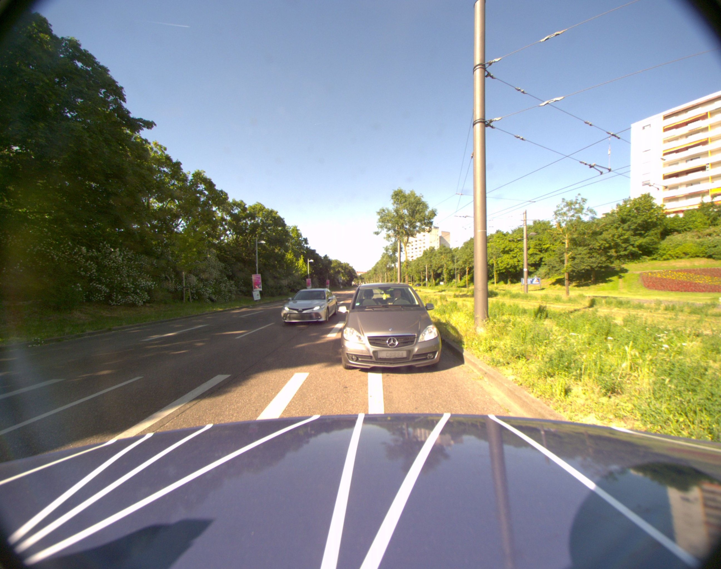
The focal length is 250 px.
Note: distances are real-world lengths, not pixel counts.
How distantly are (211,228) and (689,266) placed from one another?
55.4m

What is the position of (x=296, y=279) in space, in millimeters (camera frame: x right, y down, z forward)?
(-12313, -1388, 47499)

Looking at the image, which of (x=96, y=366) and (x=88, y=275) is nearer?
(x=96, y=366)

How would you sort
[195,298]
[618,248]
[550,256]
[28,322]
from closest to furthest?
1. [28,322]
2. [195,298]
3. [618,248]
4. [550,256]

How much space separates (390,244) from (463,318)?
81.5 feet

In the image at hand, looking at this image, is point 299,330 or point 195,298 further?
point 195,298

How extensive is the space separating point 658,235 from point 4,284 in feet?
198

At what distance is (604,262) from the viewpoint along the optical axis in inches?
1242

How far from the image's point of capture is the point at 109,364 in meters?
5.97

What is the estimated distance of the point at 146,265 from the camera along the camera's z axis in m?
17.4

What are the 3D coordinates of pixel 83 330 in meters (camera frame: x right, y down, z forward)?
(-11.11, 1.71, 10.09)

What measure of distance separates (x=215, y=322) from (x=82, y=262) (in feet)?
27.0

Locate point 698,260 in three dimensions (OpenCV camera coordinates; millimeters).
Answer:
(42276, -3379, 31808)

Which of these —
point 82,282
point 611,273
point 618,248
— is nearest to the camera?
point 82,282

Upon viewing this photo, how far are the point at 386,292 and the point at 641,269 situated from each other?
47107 millimetres

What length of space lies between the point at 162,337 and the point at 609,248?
4585 cm

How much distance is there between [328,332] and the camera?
915 centimetres

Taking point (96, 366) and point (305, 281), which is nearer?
point (96, 366)

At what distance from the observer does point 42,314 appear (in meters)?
11.0

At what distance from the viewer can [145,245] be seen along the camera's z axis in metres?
19.1

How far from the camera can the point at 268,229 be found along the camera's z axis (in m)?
28.7

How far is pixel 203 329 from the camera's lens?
10.7m

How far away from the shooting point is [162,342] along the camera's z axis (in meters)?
8.17
